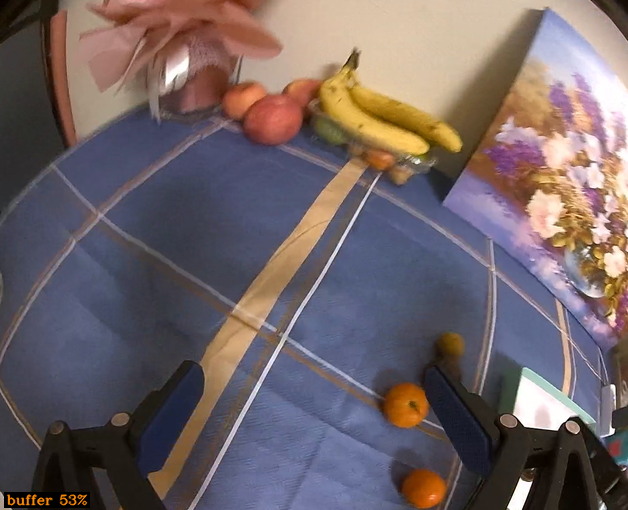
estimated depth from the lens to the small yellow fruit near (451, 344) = 0.21 metres.
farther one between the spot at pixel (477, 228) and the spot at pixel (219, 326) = The spot at pixel (477, 228).
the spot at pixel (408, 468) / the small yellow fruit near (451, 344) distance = 0.12 metres.
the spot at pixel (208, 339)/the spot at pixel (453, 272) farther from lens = The spot at pixel (453, 272).
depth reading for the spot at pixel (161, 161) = 0.28 metres.
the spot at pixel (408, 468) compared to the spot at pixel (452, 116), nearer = The spot at pixel (408, 468).
